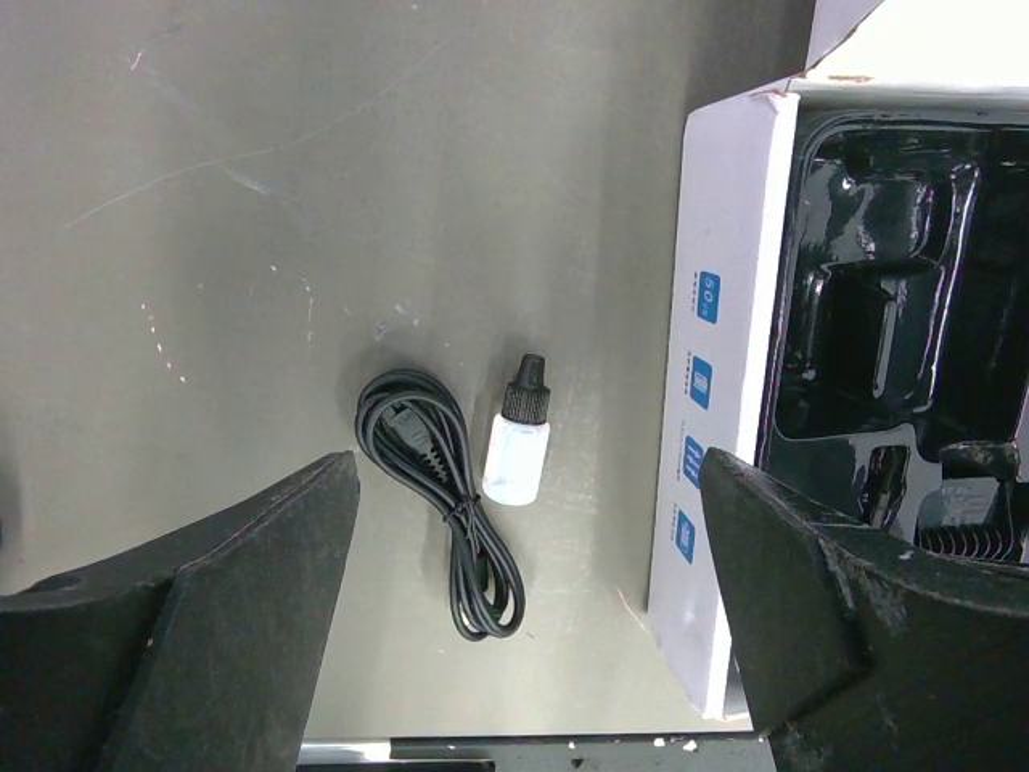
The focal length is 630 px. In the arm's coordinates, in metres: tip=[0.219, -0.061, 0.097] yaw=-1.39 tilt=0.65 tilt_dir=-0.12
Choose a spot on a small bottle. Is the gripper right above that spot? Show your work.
Small bottle: at (520, 435)
Where the gripper would land: (478, 381)
Error right in the picture ~ 0.012 m
Error up in the picture ~ -0.015 m
Picture right, in the arm's axes = (cos(yaw), sin(yaw)) = (cos(-1.39), sin(-1.39)) = (0.180, -0.984)
Picture up, in the arm's axes = (-sin(yaw), cos(yaw)) = (0.984, 0.180)
Move = error right * picture right + error up * picture up = 0.012 * (0.180, -0.984) + (-0.015) * (0.984, 0.180) = (-0.013, -0.015) m
New position = tip + move = (0.219, -0.061) + (-0.013, -0.015) = (0.206, -0.076) m
Distance to move = sqrt((-0.013)**2 + (-0.015)**2) = 0.01985 m
Lined up (within 0.02 m)? 0.01985 < 0.02, so yes
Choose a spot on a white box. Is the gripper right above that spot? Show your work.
White box: at (912, 52)
Where the gripper would land: (478, 381)
Error right in the picture ~ 0.103 m
Error up in the picture ~ 0.098 m
Picture right, in the arm's axes = (cos(yaw), sin(yaw)) = (cos(-1.39), sin(-1.39)) = (0.180, -0.984)
Picture up, in the arm's axes = (-sin(yaw), cos(yaw)) = (0.984, 0.180)
Move = error right * picture right + error up * picture up = 0.103 * (0.180, -0.984) + 0.098 * (0.984, 0.180) = (0.115, -0.084) m
New position = tip + move = (0.219, -0.061) + (0.115, -0.084) = (0.334, -0.145) m
Distance to move = sqrt(0.115**2 + (-0.084)**2) = 0.142 m
Lined up (within 0.02 m)? 0.142 >= 0.02, so no
